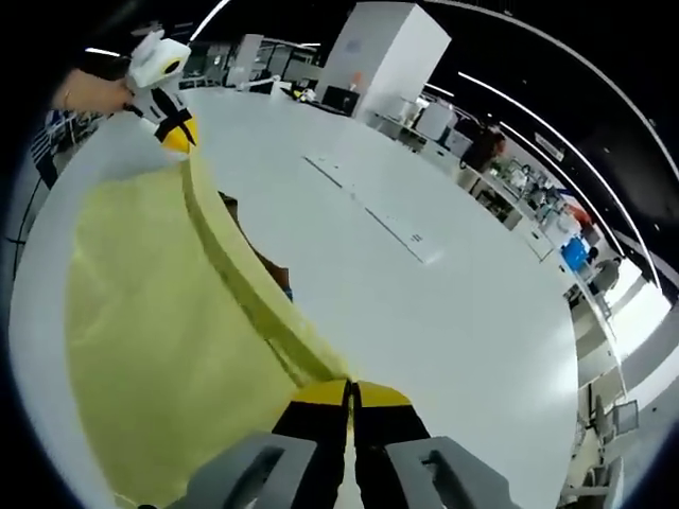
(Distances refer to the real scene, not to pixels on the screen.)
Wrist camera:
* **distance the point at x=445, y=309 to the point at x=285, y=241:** 187 millimeters.
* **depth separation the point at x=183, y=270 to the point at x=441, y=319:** 79 millimeters.
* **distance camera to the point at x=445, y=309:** 236 millimeters.
